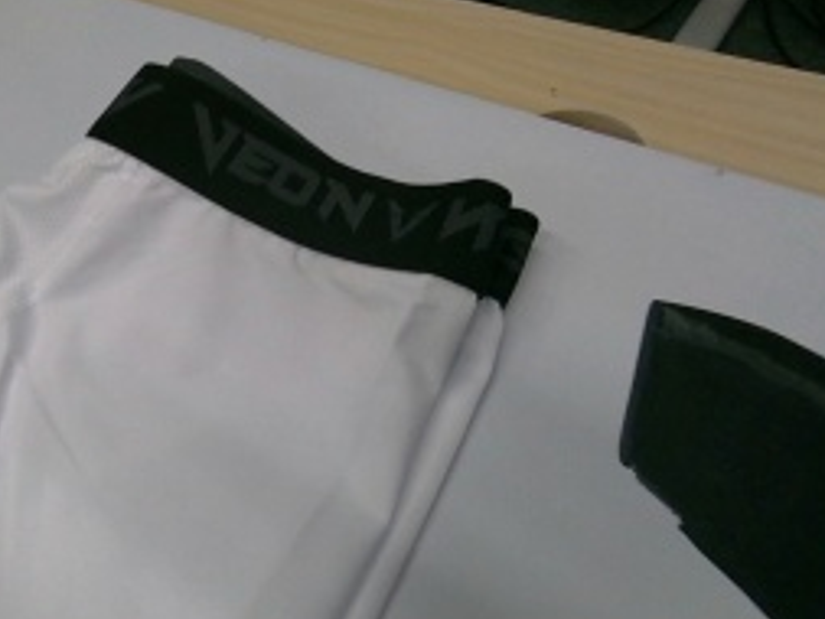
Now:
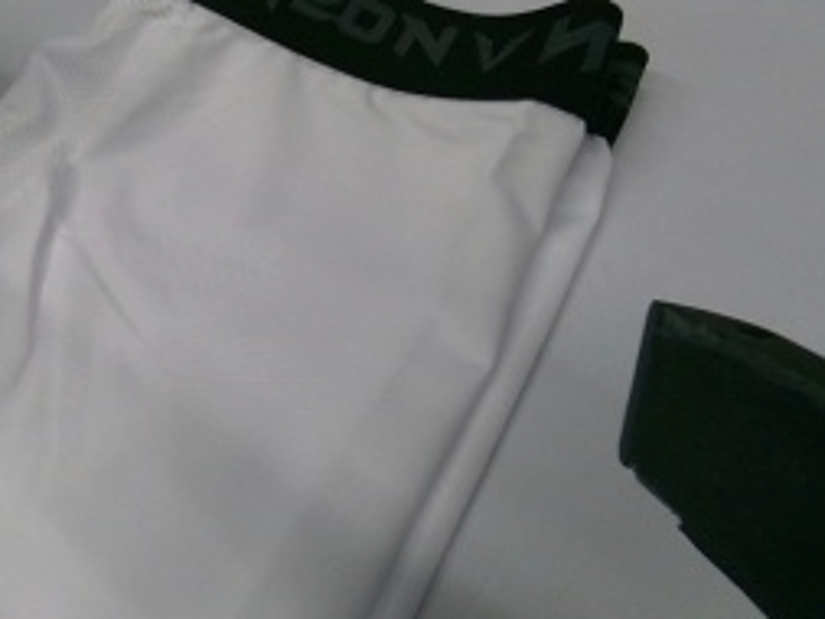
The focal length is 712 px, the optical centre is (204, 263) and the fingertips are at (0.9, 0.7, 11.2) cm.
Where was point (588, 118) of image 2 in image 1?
[479, 290]
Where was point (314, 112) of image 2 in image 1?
[246, 268]
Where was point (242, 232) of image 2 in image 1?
[181, 380]
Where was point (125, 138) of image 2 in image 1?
[79, 282]
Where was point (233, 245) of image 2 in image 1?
[171, 392]
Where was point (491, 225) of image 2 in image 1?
[393, 388]
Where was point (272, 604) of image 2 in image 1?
out of view
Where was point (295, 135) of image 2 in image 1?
[230, 286]
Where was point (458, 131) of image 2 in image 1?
[369, 296]
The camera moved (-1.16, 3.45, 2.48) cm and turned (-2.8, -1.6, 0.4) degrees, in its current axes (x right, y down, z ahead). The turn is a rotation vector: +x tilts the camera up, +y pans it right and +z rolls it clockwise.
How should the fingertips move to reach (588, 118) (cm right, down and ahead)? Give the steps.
Match in image 1: (479, 290)
Lens distortion: small
With the camera's turn undone = (479, 290) rotated by (2.8, 1.6, -0.4) degrees = (502, 253)
Shift in y = 253 − 118 = 135 px
Pixels from centre = 253 − 263 = -10 px
Depth = (focal length × move down − pixels from centre × move ahead) ÷ shift = (712 × 3.45 − (-10) × 2.48) ÷ 135 = (2456.4 − (-24.8)) ÷ 135 = 2481.2 ÷ 135 = 18.4 cm
Right of the camera = (x − centre x) × depth ÷ focal length = (588 − 204) × 18.4 ÷ 712 = 9.9 cm
Down from the camera = (y − centre y) × depth ÷ focal length = (118 − 263) × 18.4 ÷ 712 = -3.7 cm
From the fingertips = (right, down, depth) − fingertips = (9.9, -3.7, 18.4) − (0.9, 0.7, 11.2) = (9.0, -4.4, 7.2) cm
Between the fingers? no
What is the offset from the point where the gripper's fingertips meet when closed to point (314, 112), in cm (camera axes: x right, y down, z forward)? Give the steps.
Match in image 1: (246, 268)
Lens distortion: small
With the camera's turn undone = (246, 268) rotated by (2.8, 1.6, -0.4) degrees = (266, 233)
Shift in y = 233 − 112 = 121 px
Pixels from centre = 233 − 263 = -30 px
Depth = (focal length × move down − pixels from centre × move ahead) ÷ shift = (712 × 3.45 − (-30) × 2.48) ÷ 121 = (2456.4 − (-74.4)) ÷ 121 = 2530.8 ÷ 121 = 20.9 cm
Right of the camera = (x − centre x) × depth ÷ focal length = (314 − 204) × 20.9 ÷ 712 = 3.2 cm
Down from the camera = (y − centre y) × depth ÷ focal length = (112 − 263) × 20.9 ÷ 712 = -4.4 cm
From the fingertips = (right, down, depth) − fingertips = (3.2, -4.4, 20.9) − (0.9, 0.7, 11.2) = (2.3, -5.1, 9.7) cm
Between the fingers? no
